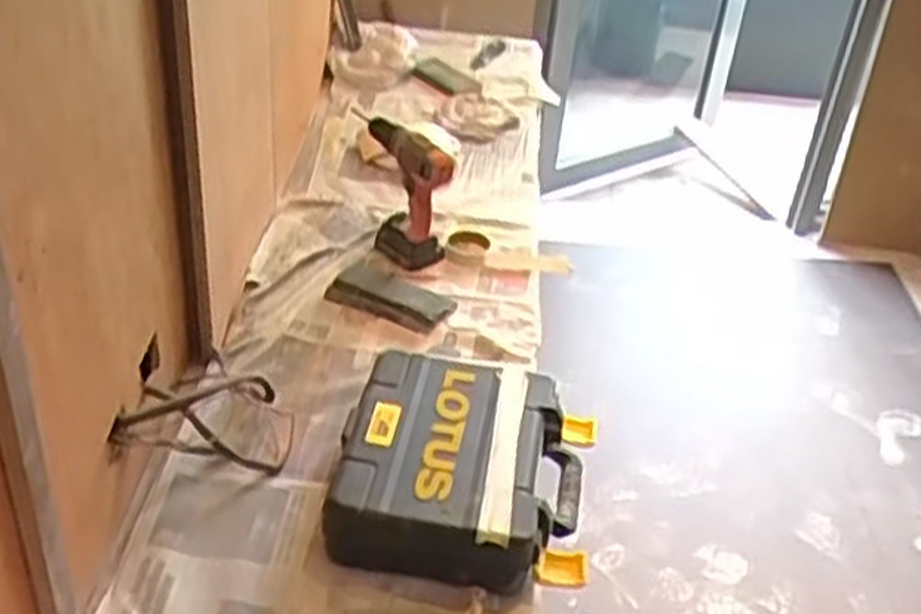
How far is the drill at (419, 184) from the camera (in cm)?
189.5
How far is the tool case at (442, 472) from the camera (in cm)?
140.4
